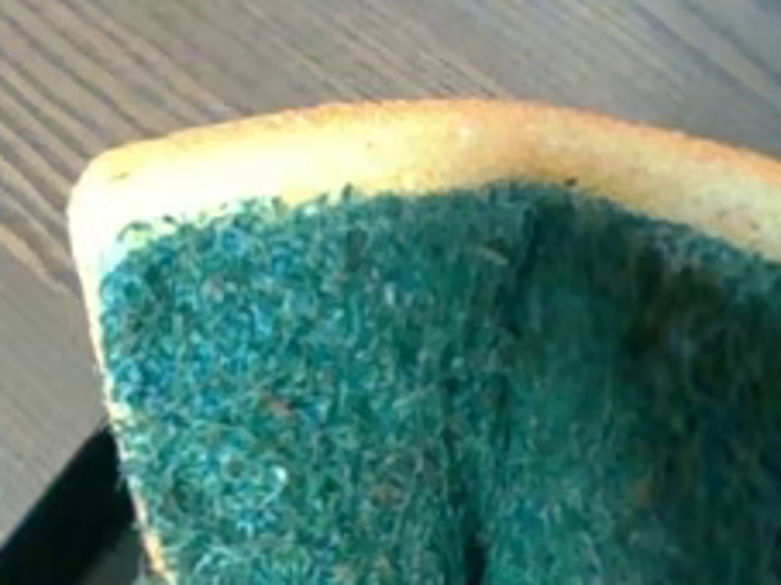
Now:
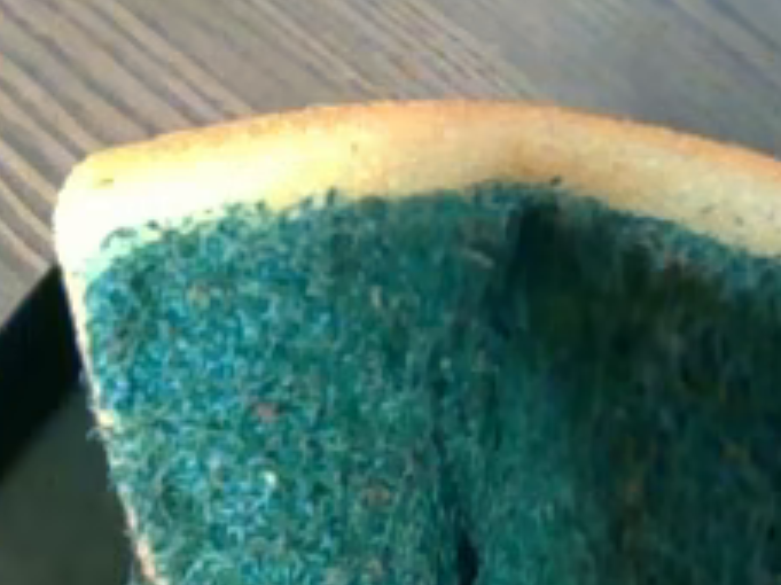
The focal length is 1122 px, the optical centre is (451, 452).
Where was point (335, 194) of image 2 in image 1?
moved
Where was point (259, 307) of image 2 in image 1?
moved
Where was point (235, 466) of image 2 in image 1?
moved
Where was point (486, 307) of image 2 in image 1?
moved
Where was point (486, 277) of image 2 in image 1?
moved
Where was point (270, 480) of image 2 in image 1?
moved
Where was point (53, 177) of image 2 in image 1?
hidden
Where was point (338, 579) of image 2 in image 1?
moved
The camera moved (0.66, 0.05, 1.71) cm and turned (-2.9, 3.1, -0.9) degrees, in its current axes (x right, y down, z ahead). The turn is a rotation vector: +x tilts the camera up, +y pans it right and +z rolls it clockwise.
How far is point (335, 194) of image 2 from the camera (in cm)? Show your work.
Match in image 1: it moved, so can't triangulate
Depth by eye ≈ 6.1 cm
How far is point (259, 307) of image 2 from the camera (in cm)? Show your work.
Match in image 1: it moved, so can't triangulate
Depth by eye ≈ 6.1 cm
